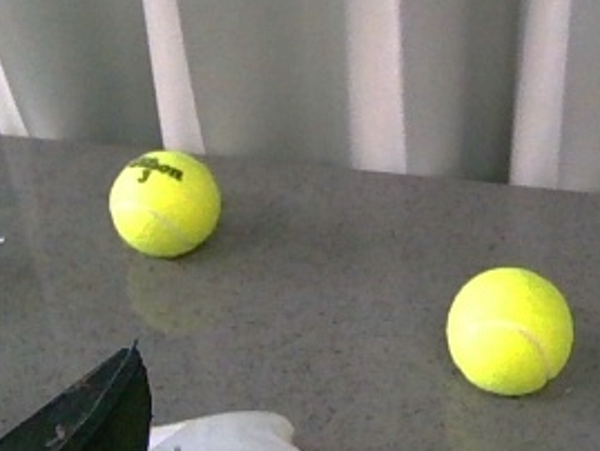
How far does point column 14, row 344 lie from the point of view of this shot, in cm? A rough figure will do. 54 cm
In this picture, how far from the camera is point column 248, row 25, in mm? 670 mm
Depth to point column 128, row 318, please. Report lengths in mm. 559 mm
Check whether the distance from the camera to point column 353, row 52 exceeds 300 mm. yep
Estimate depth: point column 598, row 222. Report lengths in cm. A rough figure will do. 62 cm
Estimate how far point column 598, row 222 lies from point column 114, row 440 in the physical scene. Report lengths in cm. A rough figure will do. 57 cm
